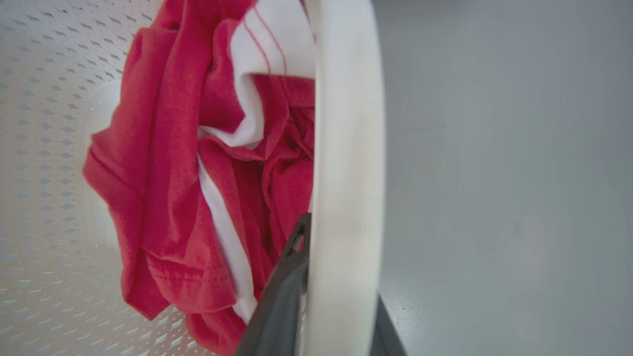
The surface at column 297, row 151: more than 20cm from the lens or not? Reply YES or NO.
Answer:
NO.
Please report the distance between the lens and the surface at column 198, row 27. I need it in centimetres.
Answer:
~10.3cm.
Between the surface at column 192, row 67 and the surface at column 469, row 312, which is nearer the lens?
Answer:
The surface at column 192, row 67.
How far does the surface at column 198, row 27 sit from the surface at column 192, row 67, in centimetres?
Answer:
~2.0cm.
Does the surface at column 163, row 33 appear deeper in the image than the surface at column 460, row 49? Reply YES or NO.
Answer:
NO.
